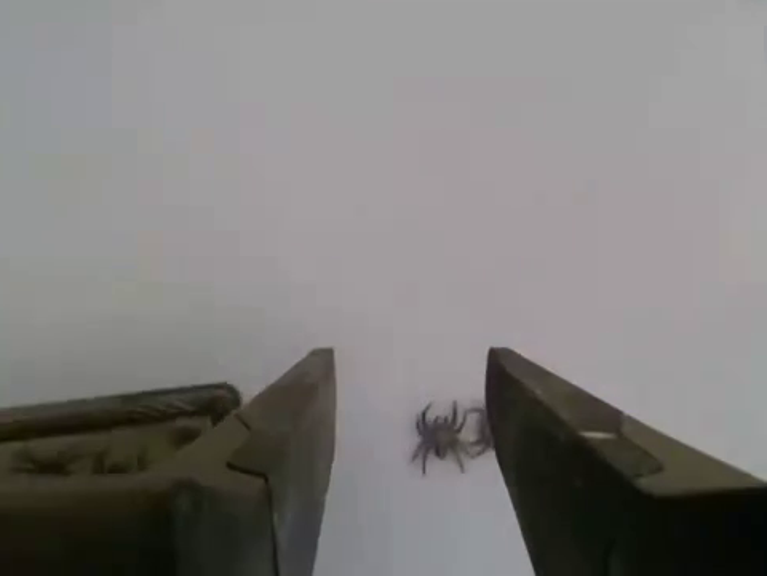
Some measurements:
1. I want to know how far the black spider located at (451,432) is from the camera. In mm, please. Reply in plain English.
It's roughly 241 mm from the lens.
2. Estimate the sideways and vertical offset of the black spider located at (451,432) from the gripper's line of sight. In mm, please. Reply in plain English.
That's 30 mm right and 93 mm down.
